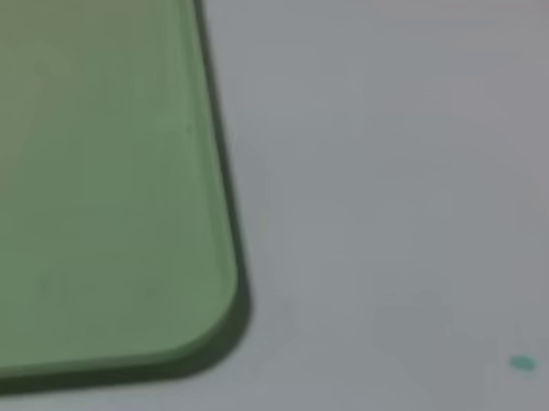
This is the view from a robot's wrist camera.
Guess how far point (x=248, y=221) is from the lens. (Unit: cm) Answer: Close to 44.1 cm.
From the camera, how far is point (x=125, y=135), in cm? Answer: Estimated at 46.1 cm.
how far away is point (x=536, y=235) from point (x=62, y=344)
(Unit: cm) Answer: It's about 18.0 cm.
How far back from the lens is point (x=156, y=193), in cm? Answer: Somewhere near 44.4 cm.
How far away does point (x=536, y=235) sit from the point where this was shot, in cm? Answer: 44.4 cm.
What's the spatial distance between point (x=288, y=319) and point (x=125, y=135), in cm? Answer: Straight line: 10.4 cm.
